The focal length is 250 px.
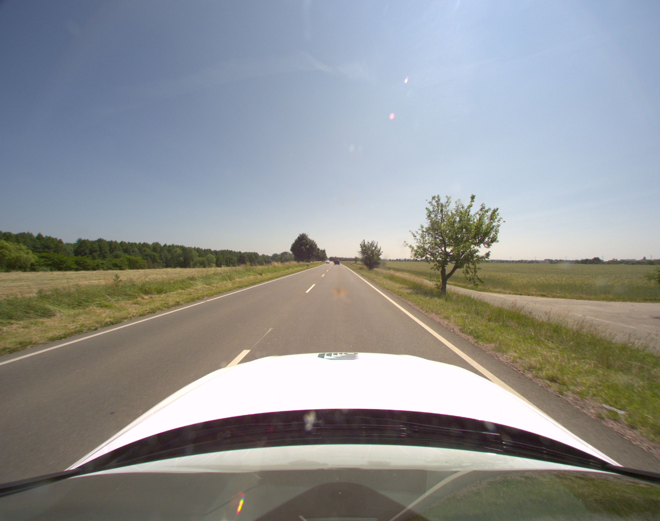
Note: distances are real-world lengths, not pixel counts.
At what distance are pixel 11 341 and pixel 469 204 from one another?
1610cm

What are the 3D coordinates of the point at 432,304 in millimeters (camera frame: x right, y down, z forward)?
(3475, 1570, 8718)

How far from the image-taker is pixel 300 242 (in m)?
65.3

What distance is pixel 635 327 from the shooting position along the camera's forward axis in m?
9.46

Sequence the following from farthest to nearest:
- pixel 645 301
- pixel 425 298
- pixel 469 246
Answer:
pixel 645 301, pixel 469 246, pixel 425 298

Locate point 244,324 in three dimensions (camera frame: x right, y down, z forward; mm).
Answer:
(-2174, 1565, 5962)

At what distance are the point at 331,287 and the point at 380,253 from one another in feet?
106

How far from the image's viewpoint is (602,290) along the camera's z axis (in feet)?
56.1

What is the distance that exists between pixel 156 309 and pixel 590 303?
2145cm

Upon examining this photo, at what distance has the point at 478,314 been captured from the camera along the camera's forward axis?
758 centimetres

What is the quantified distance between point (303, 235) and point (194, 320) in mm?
59219

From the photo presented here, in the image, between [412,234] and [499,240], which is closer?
[499,240]

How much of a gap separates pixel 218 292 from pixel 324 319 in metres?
7.57

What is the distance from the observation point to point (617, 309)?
12753mm

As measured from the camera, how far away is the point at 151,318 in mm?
6841

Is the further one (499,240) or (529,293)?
(529,293)

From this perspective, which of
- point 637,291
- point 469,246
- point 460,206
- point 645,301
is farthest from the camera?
point 637,291

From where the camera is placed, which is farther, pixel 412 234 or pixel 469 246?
pixel 412 234

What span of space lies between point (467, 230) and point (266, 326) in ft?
35.9

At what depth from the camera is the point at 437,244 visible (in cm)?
1442

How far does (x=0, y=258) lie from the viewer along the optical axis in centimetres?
5171

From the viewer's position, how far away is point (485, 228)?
1249 centimetres

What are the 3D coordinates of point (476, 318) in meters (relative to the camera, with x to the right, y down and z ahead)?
(3.96, 1.65, 6.92)
